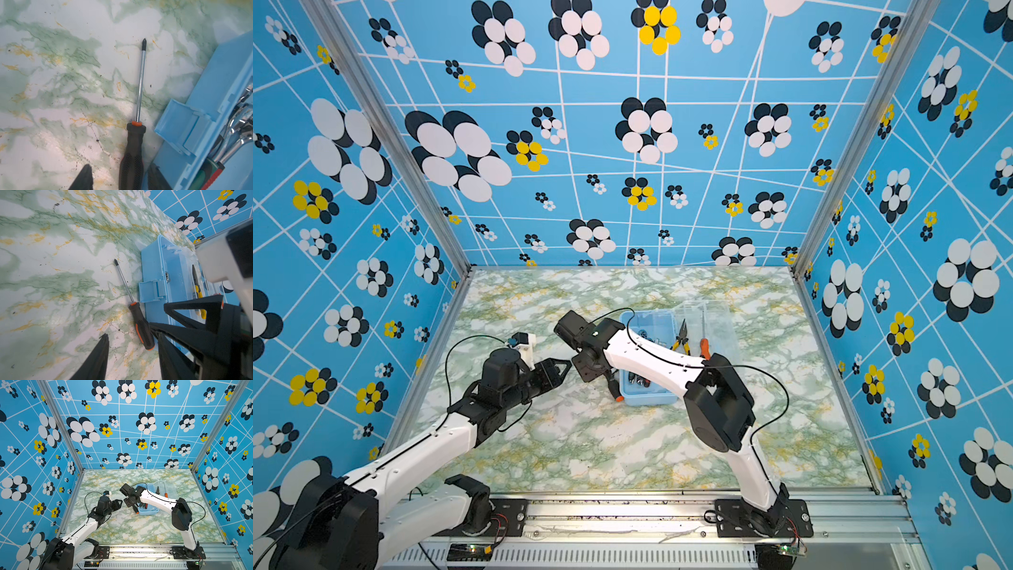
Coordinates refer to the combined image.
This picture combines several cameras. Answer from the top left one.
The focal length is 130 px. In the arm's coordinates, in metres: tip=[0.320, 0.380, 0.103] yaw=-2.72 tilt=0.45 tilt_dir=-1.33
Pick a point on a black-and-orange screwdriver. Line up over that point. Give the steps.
Black-and-orange screwdriver: pixel (132, 165)
Spot straight below the gripper: (111, 132)
Error right in the picture ≈ 0.023 m
Error up in the picture ≈ -0.030 m
Picture right, in the arm's axes = (cos(yaw), sin(yaw)) = (cos(-2.72), sin(-2.72)) = (-0.912, -0.409)
Picture up, in the arm's axes = (-sin(yaw), cos(yaw)) = (0.409, -0.912)
Move = error right × picture right + error up × picture up = 0.023 × (-0.912, -0.409) + (-0.030) × (0.409, -0.912) = (-0.033, 0.018) m
Goal = tip + move = (0.320, 0.380) + (-0.033, 0.018) = (0.287, 0.398) m
Distance to move = √((-0.033)² + 0.018²) = 0.038 m
Already lined up (within 0.02 m)? 0.038 ≥ 0.02, so no
